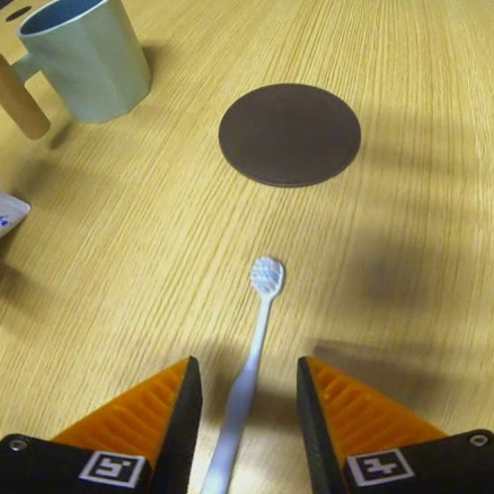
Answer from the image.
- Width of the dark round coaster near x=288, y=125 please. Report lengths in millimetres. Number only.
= 87
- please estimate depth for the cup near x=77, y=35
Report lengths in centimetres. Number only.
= 17.4
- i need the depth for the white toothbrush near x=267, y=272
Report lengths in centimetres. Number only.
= 16.8
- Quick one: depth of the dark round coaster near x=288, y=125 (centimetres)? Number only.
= 21.9
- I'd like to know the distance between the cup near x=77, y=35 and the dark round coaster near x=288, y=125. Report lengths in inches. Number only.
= 5.7
